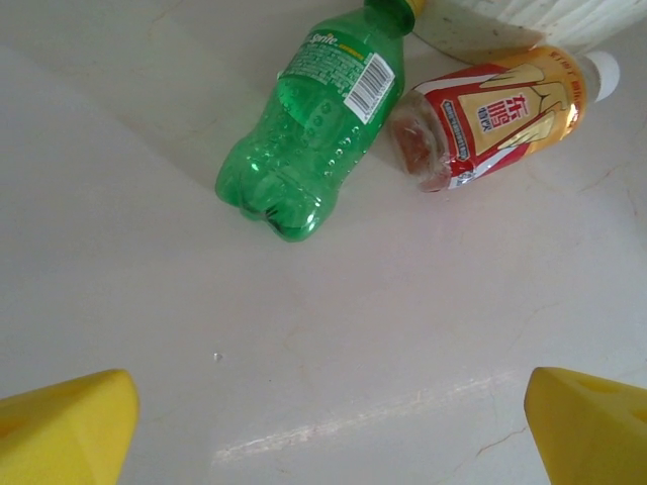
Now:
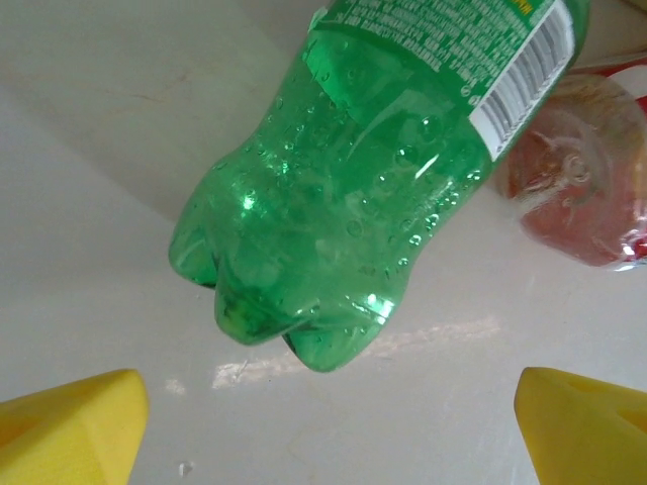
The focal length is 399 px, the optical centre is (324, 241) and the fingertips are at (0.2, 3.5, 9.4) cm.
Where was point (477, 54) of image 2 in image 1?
[342, 76]
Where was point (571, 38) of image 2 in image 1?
[390, 69]
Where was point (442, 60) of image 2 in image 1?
[327, 80]
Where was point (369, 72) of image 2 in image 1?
[299, 90]
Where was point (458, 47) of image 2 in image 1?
[334, 75]
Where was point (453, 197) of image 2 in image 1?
[347, 141]
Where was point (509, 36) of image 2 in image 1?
[355, 69]
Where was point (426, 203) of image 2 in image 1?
[333, 143]
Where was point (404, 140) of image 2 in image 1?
[316, 114]
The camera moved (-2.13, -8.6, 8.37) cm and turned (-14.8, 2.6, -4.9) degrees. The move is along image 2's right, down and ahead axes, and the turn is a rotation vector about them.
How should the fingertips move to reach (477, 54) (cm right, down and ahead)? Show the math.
Match in image 1: (342, 76)
Lens distortion: small
Corrected for the turn = (342, 76) rotated by (14.8, -2.6, 4.9) degrees = (346, -60)
Disparity in x = 346 - 477 = -131 px
Pixels from centre = 346 - 324 = 22 px
Depth = (focal length * move right - pixels from centre * move ahead) / disparity = (399 * (-2.13) - 22 * 8.37) / (-131) = (-849.87 - 184.14) / (-131) = -1034.01 / (-131) = 7.9 cm
Right of the camera = (x - centre x) * depth / focal length = (477 - 324) * 7.9 / 399 = 3.0 cm
Down from the camera = (y - centre y) * depth / focal length = (54 - 241) * 7.9 / 399 = -3.7 cm
From the fingertips = (right, down, depth) - fingertips = (3.0, -3.7, 7.9) - (0.2, 3.5, 9.4) = (2.8, -7.2, -1.5) cm
If I closed now, would that point be between the fingertips? no
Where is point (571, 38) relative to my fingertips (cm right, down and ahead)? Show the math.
Match in image 1: (390, 69)
Lens distortion: small
Corrected for the turn = (390, 69) rotated by (14.8, -2.6, 4.9) degrees = (402, -63)
Disparity in x = 402 - 571 = -169 px
Pixels from centre = 402 - 324 = 78 px
Depth = (focal length * move right - pixels from centre * move ahead) / disparity = (399 * (-2.13) - 78 * 8.37) / (-169) = (-849.87 - 652.86) / (-169) = -1502.73 / (-169) = 8.9 cm
Right of the camera = (x - centre x) * depth / focal length = (571 - 324) * 8.9 / 399 = 5.5 cm
Down from the camera = (y - centre y) * depth / focal length = (38 - 241) * 8.9 / 399 = -4.5 cm
From the fingertips = (right, down, depth) - fingertips = (5.5, -4.5, 8.9) - (0.2, 3.5, 9.4) = (5.3, -8.0, -0.5) cm
If I closed now, would that point be between the fingertips? no
